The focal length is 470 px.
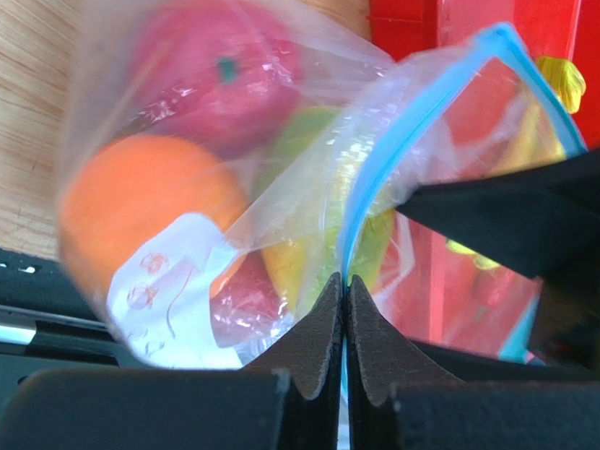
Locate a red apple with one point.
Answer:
(210, 77)

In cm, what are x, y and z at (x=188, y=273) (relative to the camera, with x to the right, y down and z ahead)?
(-4.1, 1.8, 17.9)

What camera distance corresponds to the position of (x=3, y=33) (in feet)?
0.692

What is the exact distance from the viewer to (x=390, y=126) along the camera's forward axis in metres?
0.154

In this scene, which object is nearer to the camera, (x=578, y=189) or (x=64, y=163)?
(x=578, y=189)

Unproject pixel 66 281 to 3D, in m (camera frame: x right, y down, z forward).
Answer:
(-0.132, 0.032, 0.281)

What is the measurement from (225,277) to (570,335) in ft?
0.417

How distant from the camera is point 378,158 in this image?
0.149 meters

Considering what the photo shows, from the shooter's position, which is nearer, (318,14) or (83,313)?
(318,14)

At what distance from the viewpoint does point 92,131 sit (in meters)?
0.231

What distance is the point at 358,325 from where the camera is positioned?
0.101 meters

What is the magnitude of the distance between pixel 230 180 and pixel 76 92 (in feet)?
0.316

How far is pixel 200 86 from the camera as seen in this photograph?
22.2 centimetres

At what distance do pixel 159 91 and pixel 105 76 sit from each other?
29 mm

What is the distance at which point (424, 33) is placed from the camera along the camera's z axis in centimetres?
25.2

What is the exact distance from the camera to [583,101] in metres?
0.448

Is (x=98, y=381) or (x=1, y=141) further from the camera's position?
(x=1, y=141)

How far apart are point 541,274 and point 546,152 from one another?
5.4cm
